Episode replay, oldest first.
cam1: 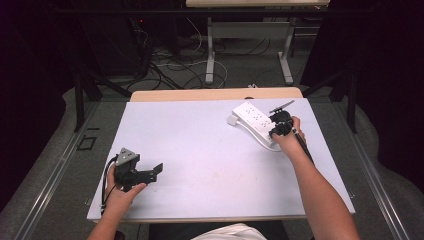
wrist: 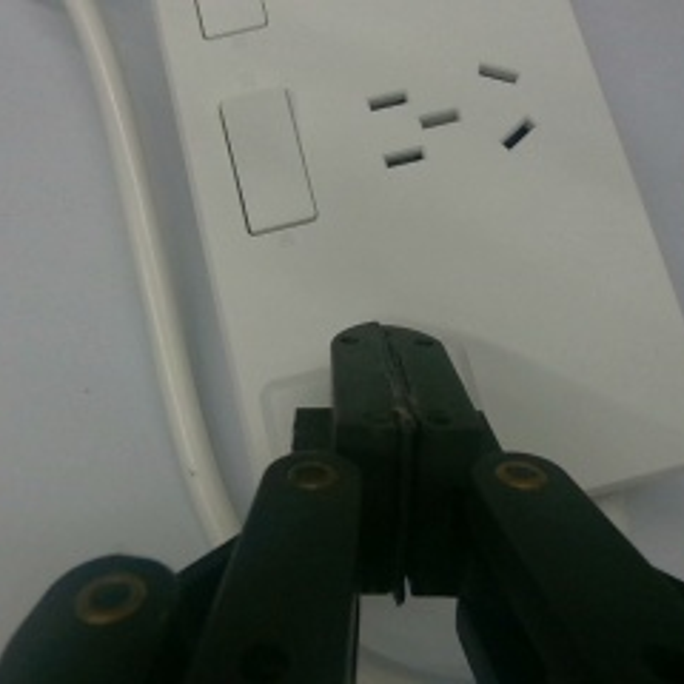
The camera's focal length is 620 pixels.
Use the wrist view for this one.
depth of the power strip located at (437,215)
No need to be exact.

0.12 m.

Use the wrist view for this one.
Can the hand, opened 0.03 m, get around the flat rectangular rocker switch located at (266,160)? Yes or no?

yes

